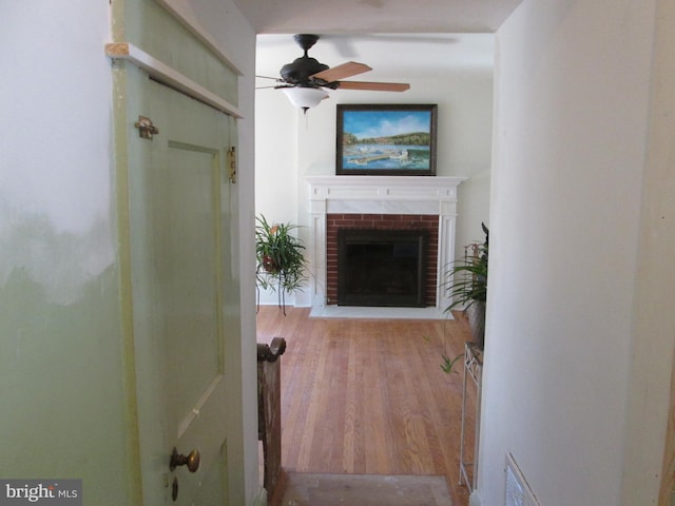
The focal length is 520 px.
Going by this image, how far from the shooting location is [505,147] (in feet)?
6.08

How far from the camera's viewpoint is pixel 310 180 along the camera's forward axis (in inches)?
218

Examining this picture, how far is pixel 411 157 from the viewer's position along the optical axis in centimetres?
554

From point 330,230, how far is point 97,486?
4850 millimetres

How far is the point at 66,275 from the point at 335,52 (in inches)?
154

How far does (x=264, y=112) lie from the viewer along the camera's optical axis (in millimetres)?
5695

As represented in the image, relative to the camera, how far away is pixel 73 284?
2.82 feet

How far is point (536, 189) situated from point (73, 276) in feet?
4.05

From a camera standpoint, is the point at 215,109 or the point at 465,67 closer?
the point at 215,109

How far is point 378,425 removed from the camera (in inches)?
125

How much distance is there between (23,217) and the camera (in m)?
0.81

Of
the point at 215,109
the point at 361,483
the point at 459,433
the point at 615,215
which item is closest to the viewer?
the point at 615,215

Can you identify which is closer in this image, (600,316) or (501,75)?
(600,316)

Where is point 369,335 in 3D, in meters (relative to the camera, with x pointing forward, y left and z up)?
(4.95, -0.31, -0.79)

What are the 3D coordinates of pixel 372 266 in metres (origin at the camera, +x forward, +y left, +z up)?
(5.77, -0.39, -0.15)

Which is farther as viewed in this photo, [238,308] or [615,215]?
[238,308]

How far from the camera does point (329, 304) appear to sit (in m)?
5.83

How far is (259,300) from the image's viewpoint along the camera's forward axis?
595 centimetres

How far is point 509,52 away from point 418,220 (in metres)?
3.86

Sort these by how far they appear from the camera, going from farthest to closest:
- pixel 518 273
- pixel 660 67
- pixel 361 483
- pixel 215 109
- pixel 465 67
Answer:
pixel 465 67 > pixel 361 483 > pixel 518 273 > pixel 215 109 > pixel 660 67

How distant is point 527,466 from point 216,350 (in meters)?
0.99

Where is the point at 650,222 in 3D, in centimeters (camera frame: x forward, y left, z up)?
(89, -54, 5)

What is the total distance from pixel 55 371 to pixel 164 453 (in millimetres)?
317
